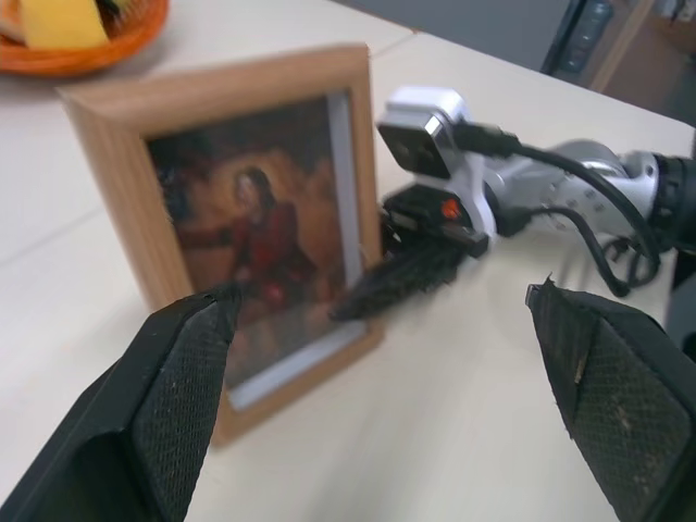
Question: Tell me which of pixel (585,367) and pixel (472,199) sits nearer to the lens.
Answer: pixel (585,367)

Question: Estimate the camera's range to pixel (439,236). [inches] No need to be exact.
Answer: 10

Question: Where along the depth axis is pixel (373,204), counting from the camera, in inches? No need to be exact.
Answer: 8

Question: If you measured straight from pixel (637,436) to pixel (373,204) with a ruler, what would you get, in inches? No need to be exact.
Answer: 6

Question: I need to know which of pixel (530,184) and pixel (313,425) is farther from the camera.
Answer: pixel (530,184)

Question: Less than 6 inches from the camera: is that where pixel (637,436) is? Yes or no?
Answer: yes

